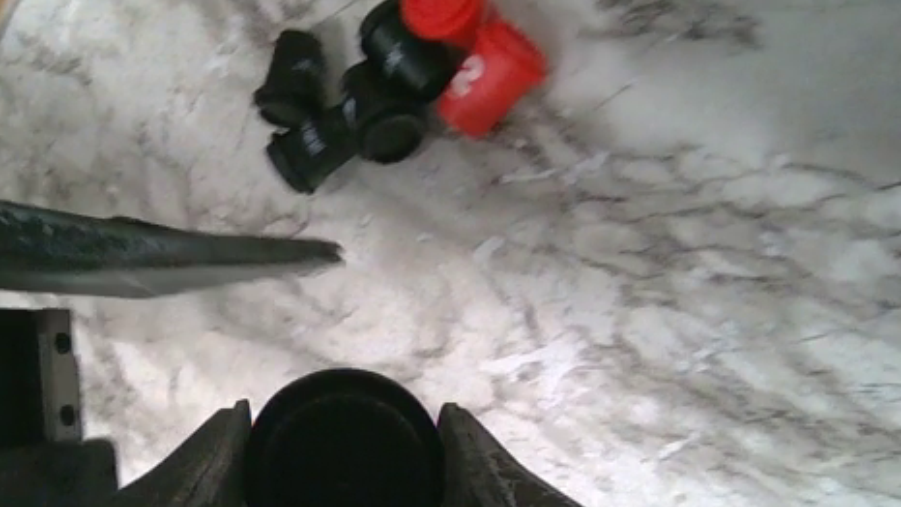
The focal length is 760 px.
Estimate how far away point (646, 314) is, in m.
0.304
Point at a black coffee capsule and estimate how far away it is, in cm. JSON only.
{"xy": [410, 60], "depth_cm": 33.6}
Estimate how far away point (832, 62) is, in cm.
27.3
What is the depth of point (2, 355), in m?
0.200
